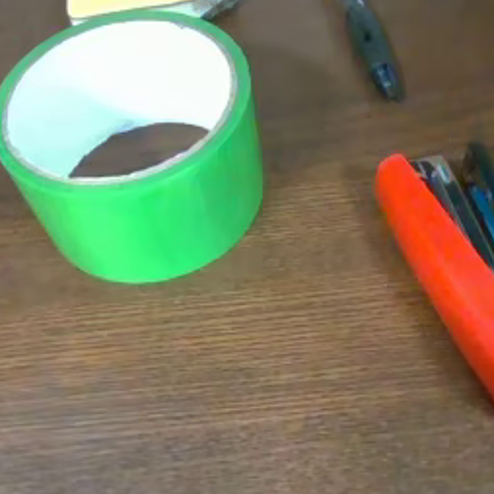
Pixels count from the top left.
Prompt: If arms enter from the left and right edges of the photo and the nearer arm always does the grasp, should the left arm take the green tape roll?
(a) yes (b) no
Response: a

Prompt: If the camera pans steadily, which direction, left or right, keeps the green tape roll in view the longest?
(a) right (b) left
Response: b

